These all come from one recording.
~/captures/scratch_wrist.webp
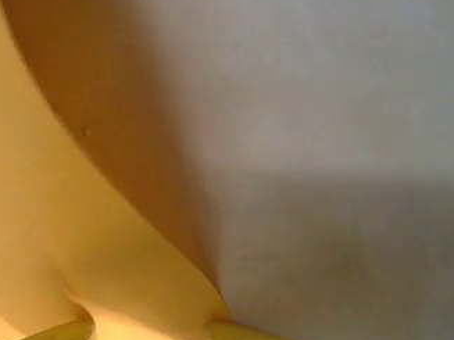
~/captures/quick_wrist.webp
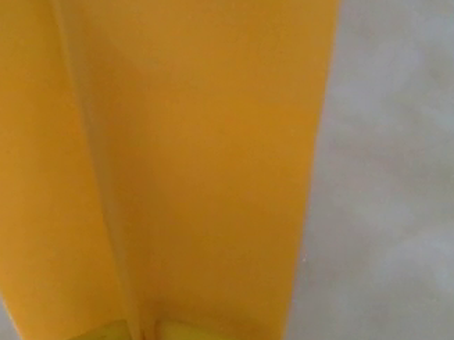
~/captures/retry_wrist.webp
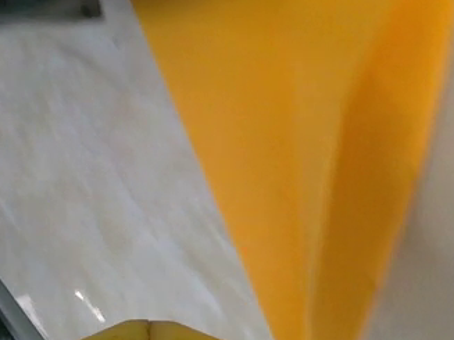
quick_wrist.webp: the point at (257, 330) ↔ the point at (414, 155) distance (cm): 4.4
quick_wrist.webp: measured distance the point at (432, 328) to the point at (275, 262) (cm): 2.9
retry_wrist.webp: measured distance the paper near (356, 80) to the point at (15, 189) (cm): 20.5
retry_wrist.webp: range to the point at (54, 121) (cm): 22.6
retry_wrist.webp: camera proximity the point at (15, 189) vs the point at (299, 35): point at (299, 35)
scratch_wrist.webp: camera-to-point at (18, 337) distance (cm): 12.1
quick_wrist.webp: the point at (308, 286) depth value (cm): 10.2
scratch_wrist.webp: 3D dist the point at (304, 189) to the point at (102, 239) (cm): 4.1
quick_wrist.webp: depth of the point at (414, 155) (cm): 10.9
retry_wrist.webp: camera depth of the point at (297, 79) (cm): 13.4
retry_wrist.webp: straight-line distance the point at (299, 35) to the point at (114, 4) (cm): 7.6
